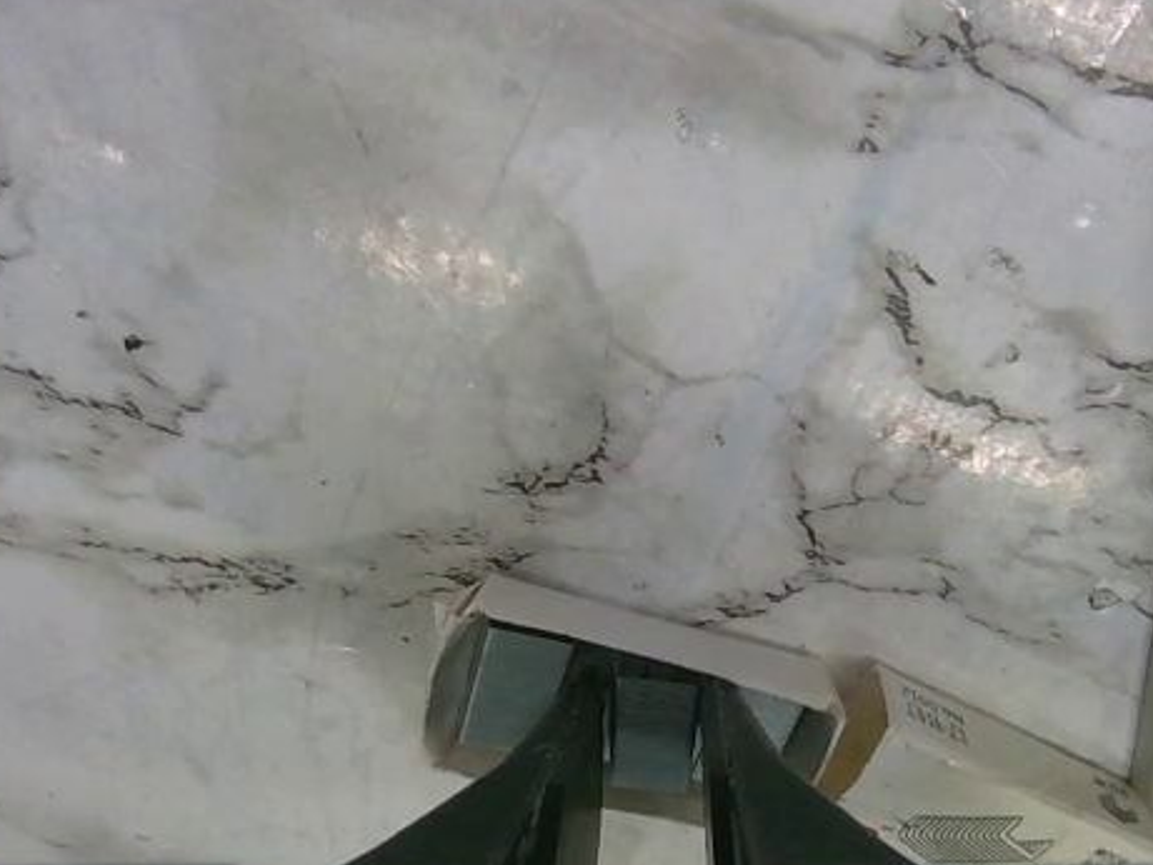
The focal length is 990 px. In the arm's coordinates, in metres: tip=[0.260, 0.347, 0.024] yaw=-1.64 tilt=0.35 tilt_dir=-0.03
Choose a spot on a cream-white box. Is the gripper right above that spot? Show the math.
Cream-white box: pixel (949, 781)
Where the gripper would land: (651, 702)
Error right in the picture ≈ 0.045 m
Error up in the picture ≈ -0.010 m
Picture right, in the arm's axes = (cos(yaw), sin(yaw)) = (cos(-1.64), sin(-1.64)) = (-0.069, -0.998)
Picture up, in the arm's axes = (-sin(yaw), cos(yaw)) = (0.998, -0.069)
Move = error right * picture right + error up * picture up = 0.045 * (-0.069, -0.998) + (-0.010) * (0.998, -0.069) = (-0.013, -0.044) m
New position = tip + move = (0.260, 0.347) + (-0.013, -0.044) = (0.247, 0.303) m
Length of the move = sqrt((-0.013)^2 + (-0.044)^2) = 0.046 m
Lined up (within 0.02 m)? 0.046 >= 0.02, so no
